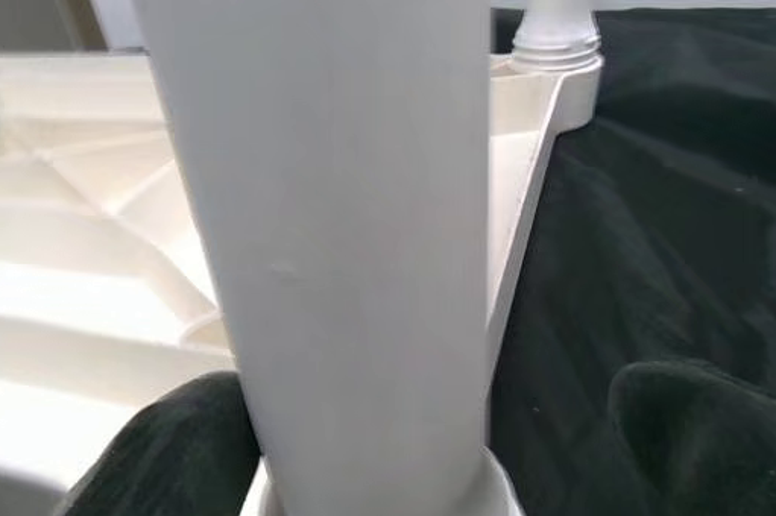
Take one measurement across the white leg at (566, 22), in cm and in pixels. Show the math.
Real span: about 3.6 cm
Opposite edges: (523, 22), (593, 22)
Span in pixels = 593 - 523 = 70 px
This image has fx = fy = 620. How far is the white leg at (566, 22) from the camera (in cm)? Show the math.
Depth = focal length * real span / span in pixels = 620 * 3.6 / 70 = 31.9 cm
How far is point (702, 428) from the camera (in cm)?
7.7
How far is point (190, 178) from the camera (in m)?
0.064
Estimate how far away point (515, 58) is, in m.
0.330
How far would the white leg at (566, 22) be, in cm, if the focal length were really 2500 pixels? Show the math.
Depth = focal length * real span / span in pixels = 2500 * 3.6 / 70 = 128.6 cm
